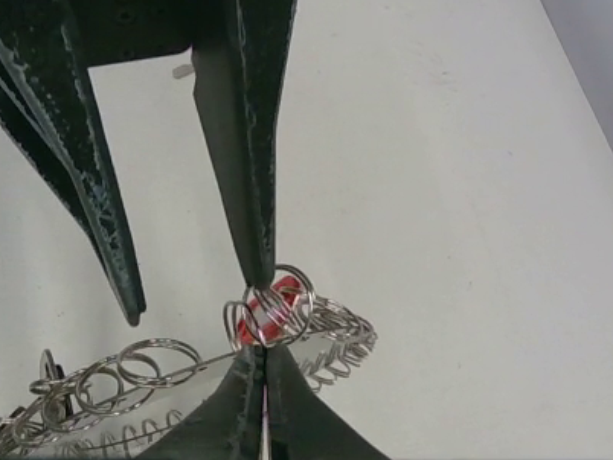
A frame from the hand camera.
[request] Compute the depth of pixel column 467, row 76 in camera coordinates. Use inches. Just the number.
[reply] 24.0
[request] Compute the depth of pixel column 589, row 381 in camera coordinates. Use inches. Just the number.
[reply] 19.1
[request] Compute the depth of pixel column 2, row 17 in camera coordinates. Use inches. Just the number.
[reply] 4.3
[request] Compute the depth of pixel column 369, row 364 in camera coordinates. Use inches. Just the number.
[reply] 15.3
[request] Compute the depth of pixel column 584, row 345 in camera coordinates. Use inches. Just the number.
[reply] 19.8
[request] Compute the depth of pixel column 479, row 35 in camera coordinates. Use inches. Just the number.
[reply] 26.0
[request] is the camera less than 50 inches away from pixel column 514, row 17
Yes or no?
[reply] yes
